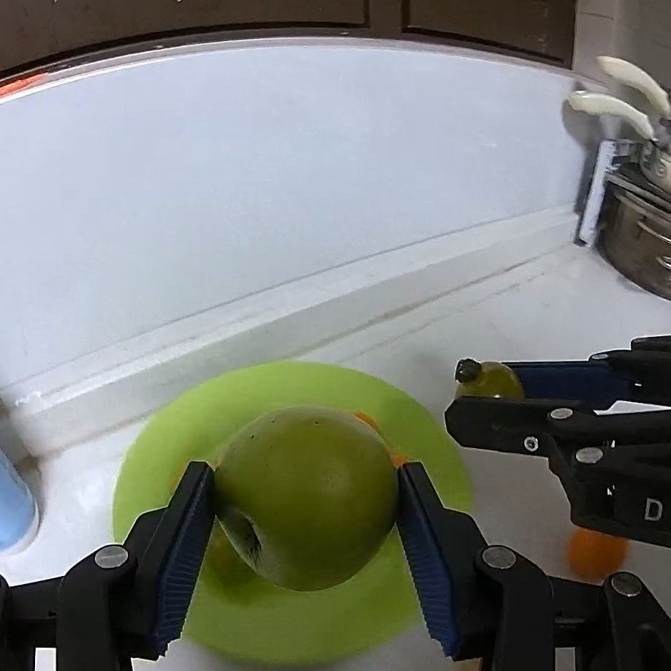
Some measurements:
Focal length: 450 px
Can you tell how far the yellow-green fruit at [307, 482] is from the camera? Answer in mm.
97 mm
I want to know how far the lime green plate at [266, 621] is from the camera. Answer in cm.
20.6 cm
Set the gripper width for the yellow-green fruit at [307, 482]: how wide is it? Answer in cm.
4.5 cm
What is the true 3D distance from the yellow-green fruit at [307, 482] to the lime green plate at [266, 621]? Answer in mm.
157 mm
